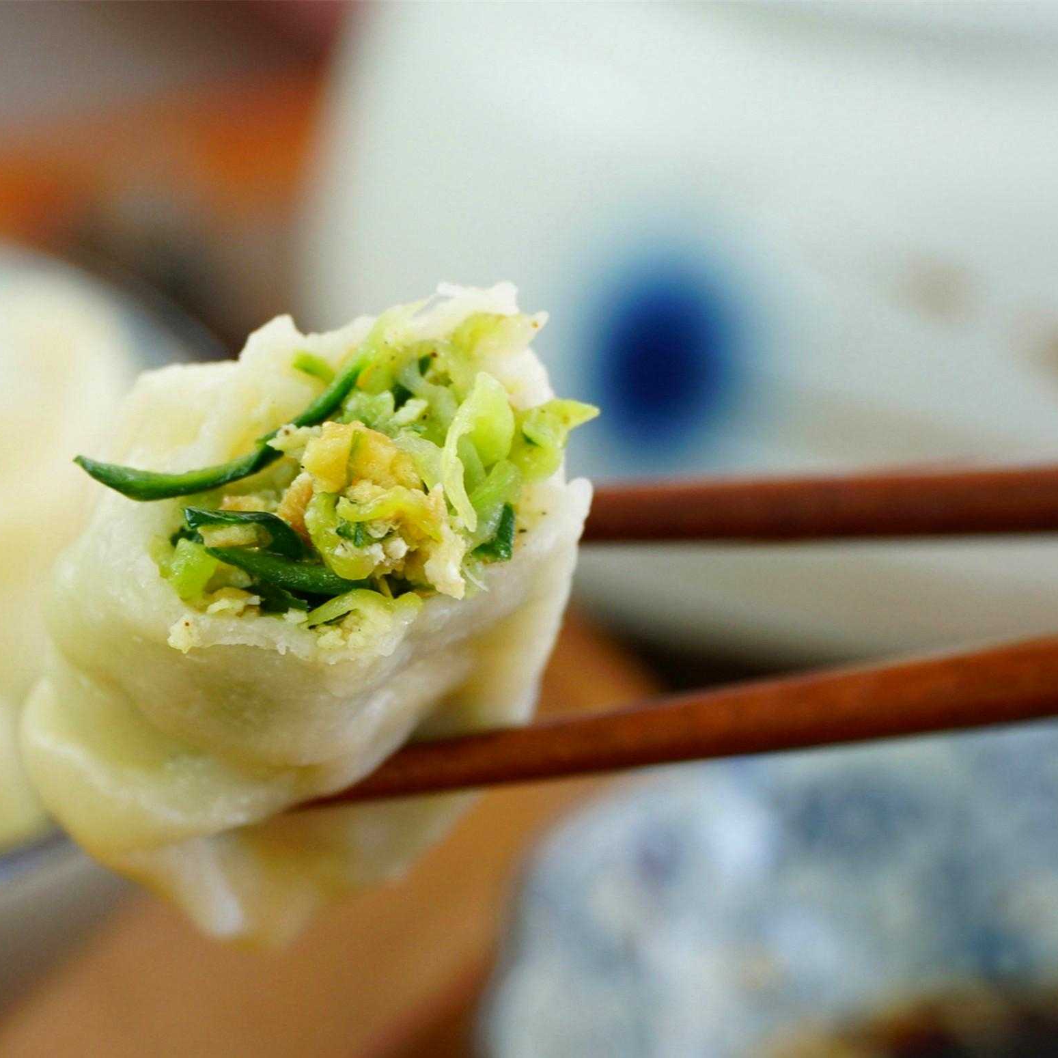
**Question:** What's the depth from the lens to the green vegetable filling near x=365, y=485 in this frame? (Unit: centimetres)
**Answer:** 14.6 centimetres

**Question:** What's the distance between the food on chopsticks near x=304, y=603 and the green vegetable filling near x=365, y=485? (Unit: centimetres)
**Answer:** 0.9 centimetres

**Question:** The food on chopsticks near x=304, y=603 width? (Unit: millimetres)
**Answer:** 31 millimetres

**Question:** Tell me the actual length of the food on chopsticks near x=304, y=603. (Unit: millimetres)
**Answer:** 45 millimetres

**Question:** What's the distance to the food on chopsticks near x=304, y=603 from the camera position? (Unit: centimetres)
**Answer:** 15.1 centimetres

